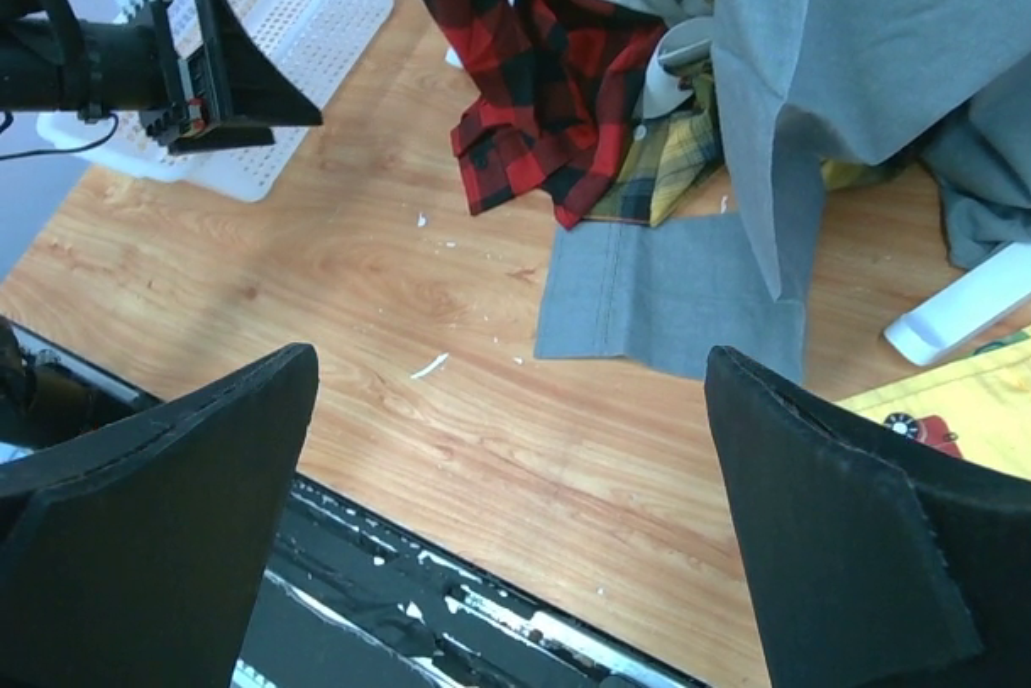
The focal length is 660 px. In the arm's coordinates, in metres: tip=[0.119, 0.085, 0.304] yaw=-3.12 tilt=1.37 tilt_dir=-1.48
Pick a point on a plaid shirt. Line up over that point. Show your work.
Plaid shirt: at (554, 61)
Going straight down, the gripper lands at: (672, 531)
Gap right in the picture ≈ -0.046 m
Gap up in the picture ≈ 0.321 m
Picture right, in the arm's axes = (cos(yaw), sin(yaw)) = (cos(-3.12), sin(-3.12)) = (-1.000, -0.022)
Picture up, in the arm's axes = (-sin(yaw), cos(yaw)) = (0.022, -1.000)
Move = gap right · picture right + gap up · picture up = -0.046 · (-1.000, -0.022) + 0.321 · (0.022, -1.000) = (0.053, -0.320) m
Goal = tip + move = (0.119, 0.085) + (0.053, -0.320) = (0.172, -0.235) m
Length of the move = √(0.053² + (-0.320)²) = 0.324 m
Lined up before the move (within 0.02 m)? 0.324 ≥ 0.02, so no
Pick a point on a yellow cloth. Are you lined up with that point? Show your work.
Yellow cloth: at (1009, 400)
Going straight down, the gripper lands at: (672, 531)
Gap right in the picture ≈ 0.196 m
Gap up in the picture ≈ 0.060 m
Picture right, in the arm's axes = (cos(yaw), sin(yaw)) = (cos(-3.12), sin(-3.12)) = (-1.000, -0.022)
Picture up, in the arm's axes = (-sin(yaw), cos(yaw)) = (0.022, -1.000)
Move = gap right · picture right + gap up · picture up = 0.196 · (-1.000, -0.022) + 0.060 · (0.022, -1.000) = (-0.195, -0.064) m
Goal = tip + move = (0.119, 0.085) + (-0.195, -0.064) = (-0.076, 0.021) m
Length of the move = √((-0.195)² + (-0.064)²) = 0.205 m
Lined up (within 0.02 m)? 0.205 ≥ 0.02, so no
